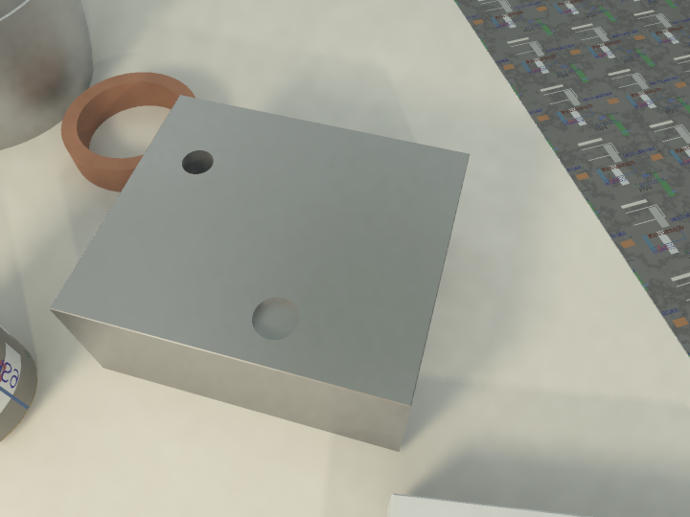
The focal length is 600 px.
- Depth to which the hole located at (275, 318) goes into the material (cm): 0.5
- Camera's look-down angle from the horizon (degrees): 58
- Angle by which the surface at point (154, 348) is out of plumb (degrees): 0
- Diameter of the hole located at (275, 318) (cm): 2.3
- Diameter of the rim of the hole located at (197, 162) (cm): 1.8
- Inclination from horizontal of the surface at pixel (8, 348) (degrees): 90
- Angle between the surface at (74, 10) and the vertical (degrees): 4
